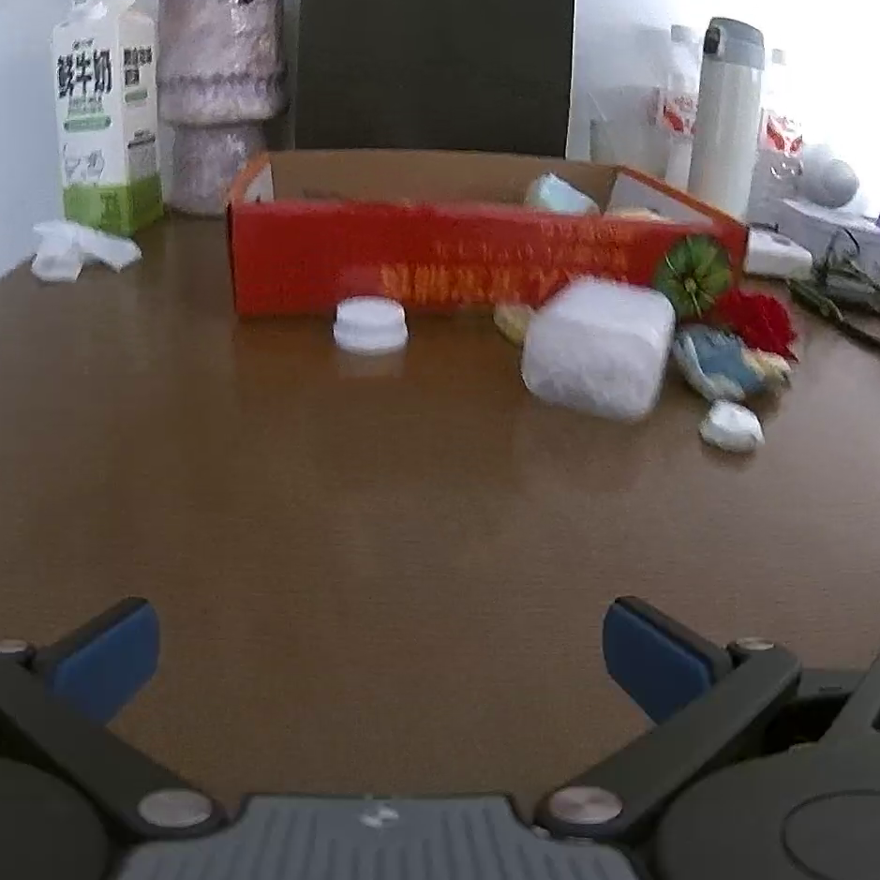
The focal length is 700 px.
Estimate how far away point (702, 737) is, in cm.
6.9
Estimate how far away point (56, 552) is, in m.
0.23
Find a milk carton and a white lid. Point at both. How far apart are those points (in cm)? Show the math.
Milk carton: pixel (107, 110), depth ≈ 52.9 cm
White lid: pixel (369, 322), depth ≈ 37.2 cm
Offset across the image ≈ 32.1 cm
Depth offset = 52.9 - 37.2 = 15.7 cm
Total distance = √(offset across the image² + depth offset²) = √(32.1² + 15.7²) = 35.7 cm
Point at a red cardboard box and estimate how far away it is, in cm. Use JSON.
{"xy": [466, 269], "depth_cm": 40.0}
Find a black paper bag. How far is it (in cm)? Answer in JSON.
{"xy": [438, 21], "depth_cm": 55.4}
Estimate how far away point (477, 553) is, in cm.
23.7
